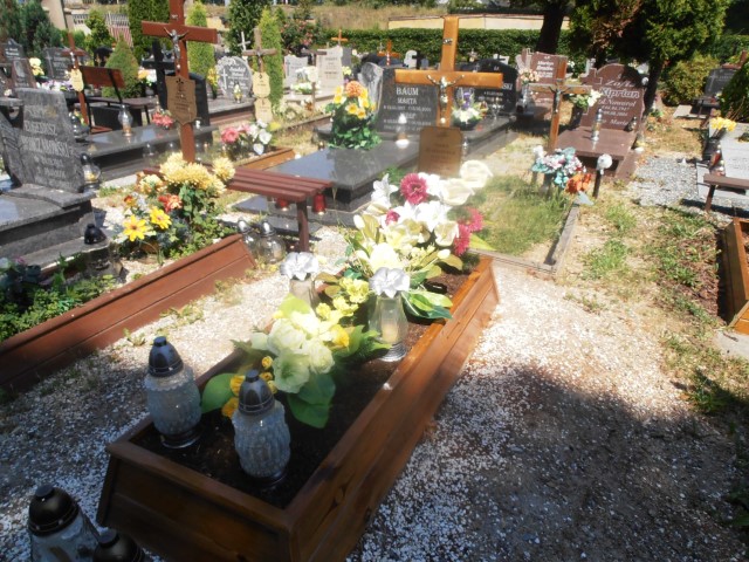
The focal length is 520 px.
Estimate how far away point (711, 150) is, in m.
5.625
